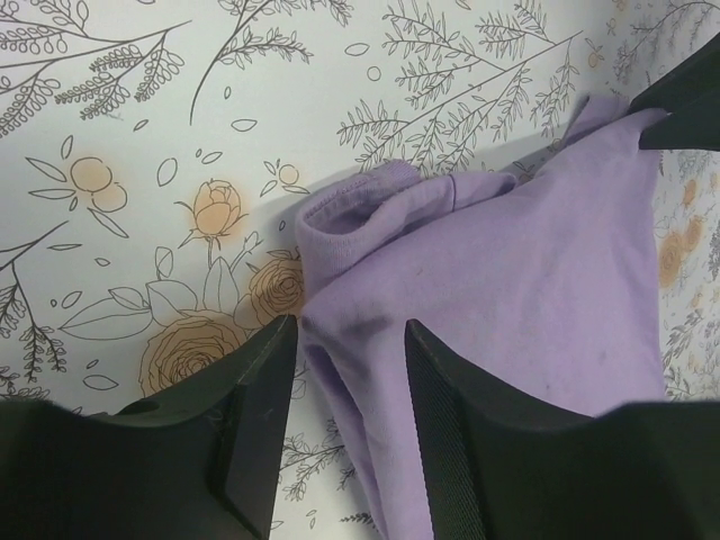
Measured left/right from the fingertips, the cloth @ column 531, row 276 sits 8.1 cm right.
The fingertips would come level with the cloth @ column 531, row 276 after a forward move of 4.3 cm.
